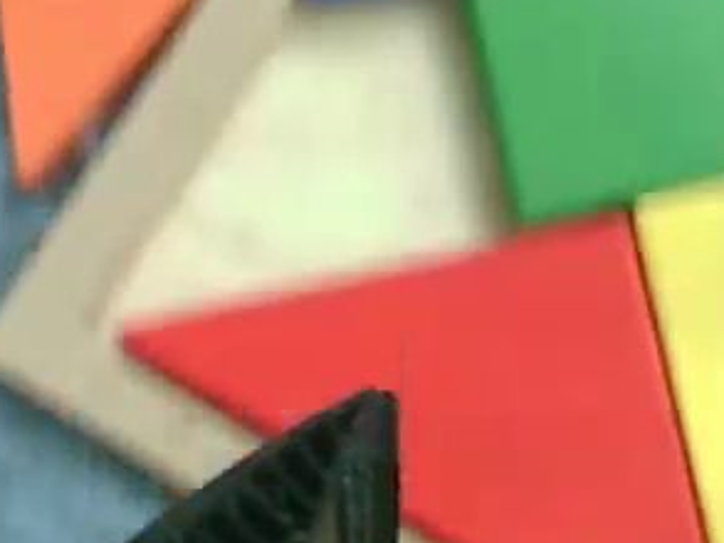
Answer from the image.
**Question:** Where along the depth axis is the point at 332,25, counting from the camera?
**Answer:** Looking through the camera, the point at 332,25 is about 0.151 m away.

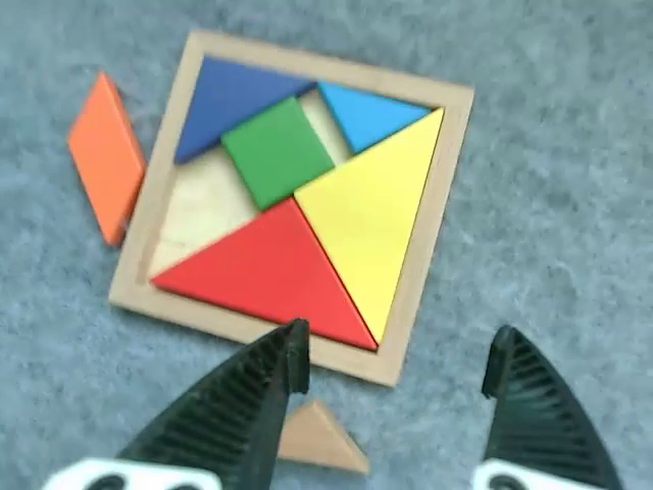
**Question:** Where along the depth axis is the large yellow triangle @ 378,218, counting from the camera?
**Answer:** Looking through the camera, the large yellow triangle @ 378,218 is about 0.180 m away.

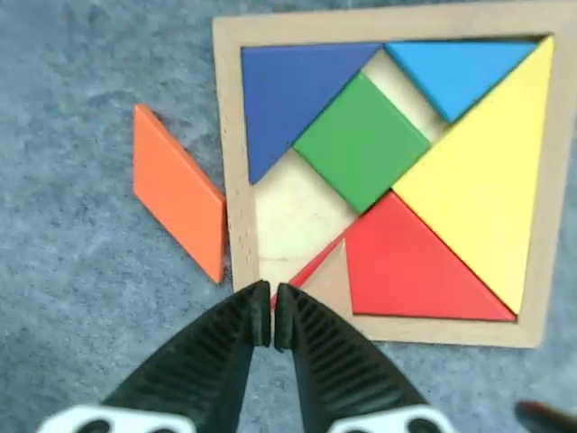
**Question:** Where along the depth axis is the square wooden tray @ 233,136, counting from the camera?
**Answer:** Looking through the camera, the square wooden tray @ 233,136 is about 0.150 m away.

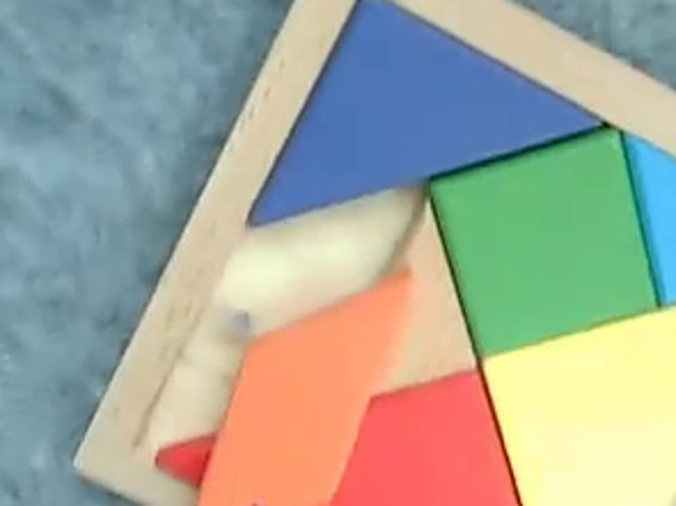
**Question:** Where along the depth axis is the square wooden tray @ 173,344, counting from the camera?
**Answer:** Looking through the camera, the square wooden tray @ 173,344 is about 0.202 m away.

